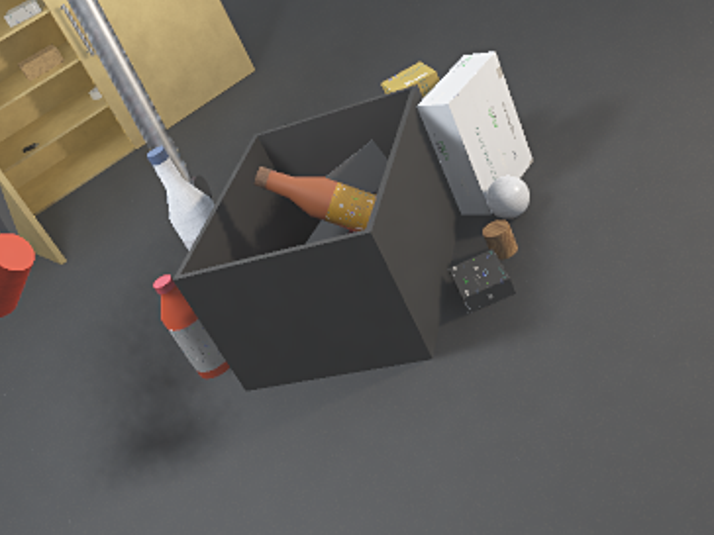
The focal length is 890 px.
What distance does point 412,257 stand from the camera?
1.223 metres

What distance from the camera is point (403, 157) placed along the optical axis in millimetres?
1272

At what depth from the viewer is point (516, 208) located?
1.374m

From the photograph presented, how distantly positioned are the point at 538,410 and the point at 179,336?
0.569 m

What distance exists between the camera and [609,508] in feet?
2.989

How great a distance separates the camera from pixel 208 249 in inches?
51.21

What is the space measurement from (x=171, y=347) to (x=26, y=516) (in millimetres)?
361

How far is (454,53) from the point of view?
80.35 inches

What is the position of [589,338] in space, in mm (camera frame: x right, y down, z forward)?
(292, 89, 1123)

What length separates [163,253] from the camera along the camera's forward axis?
183.0 centimetres

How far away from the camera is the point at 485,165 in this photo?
1.418m

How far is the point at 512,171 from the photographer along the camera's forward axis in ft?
4.849

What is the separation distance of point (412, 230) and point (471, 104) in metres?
0.257

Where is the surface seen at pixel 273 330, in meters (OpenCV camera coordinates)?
(-0.116, 0.088, 1.238)

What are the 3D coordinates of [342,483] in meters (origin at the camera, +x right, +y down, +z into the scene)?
(-0.018, 0.267, 1.093)
